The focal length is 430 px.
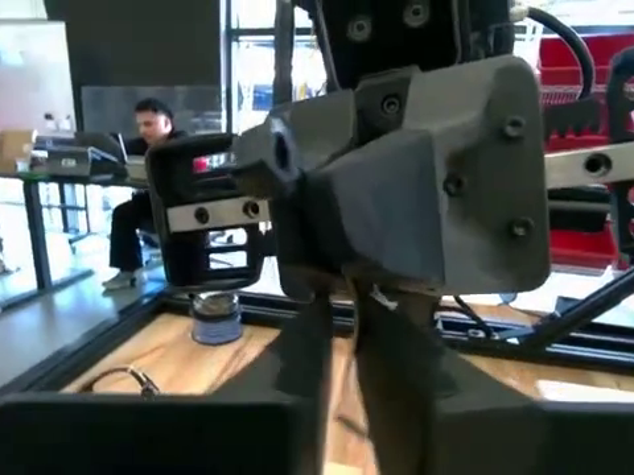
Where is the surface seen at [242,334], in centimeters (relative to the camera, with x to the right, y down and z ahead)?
(-9.4, 12.2, 53.3)

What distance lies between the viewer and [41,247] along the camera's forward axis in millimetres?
2232

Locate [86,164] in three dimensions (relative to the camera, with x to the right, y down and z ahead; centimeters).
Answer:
(-94.4, -30.0, 171.3)

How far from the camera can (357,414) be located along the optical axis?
39.6cm

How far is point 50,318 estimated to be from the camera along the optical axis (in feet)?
6.442

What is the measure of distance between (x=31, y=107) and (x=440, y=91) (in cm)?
312.8

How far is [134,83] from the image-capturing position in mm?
2647

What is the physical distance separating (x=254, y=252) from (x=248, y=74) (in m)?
2.811

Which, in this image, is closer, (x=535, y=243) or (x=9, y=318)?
(x=535, y=243)

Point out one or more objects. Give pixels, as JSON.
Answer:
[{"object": "desk", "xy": [144, 173]}]

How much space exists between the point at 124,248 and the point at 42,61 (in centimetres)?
131.4

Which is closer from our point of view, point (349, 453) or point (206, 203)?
point (206, 203)

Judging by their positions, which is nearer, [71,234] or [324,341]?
[324,341]

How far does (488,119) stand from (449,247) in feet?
0.106

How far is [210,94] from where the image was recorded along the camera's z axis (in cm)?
267.8

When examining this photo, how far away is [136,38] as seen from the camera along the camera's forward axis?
8.522ft

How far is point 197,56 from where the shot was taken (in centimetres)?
263.0

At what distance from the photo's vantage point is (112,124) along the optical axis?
106.07 inches
